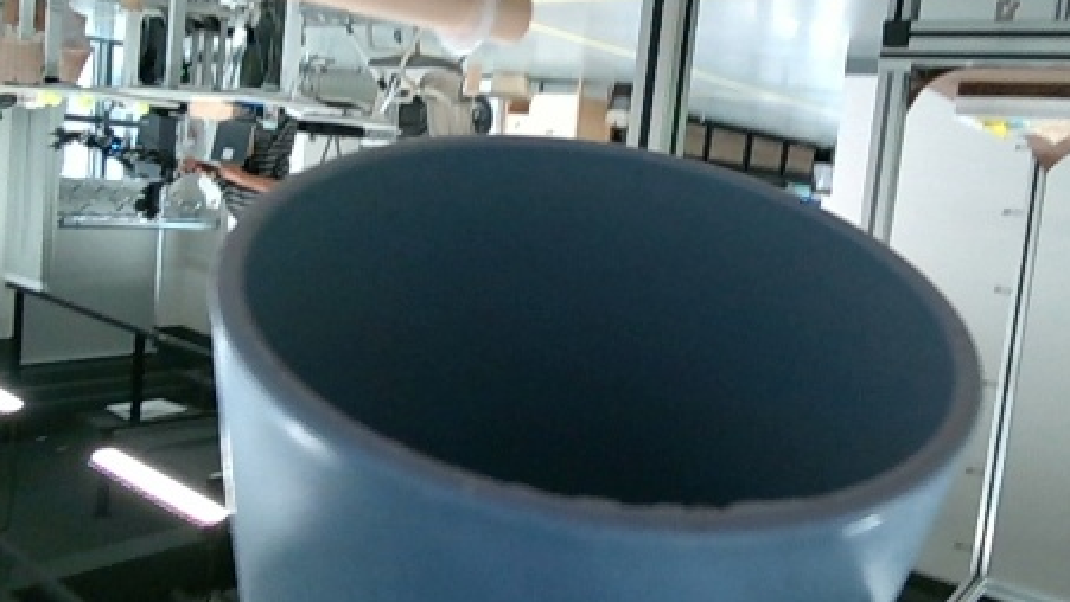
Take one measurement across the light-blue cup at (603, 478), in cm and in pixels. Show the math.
True size ≈ 8.5 cm
Edge pixels: (228, 478), (945, 478)
Apparent size = 945 − 228 = 717 px
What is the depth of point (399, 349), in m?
0.160
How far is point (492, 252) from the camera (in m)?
0.149
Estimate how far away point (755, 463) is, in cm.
16.5
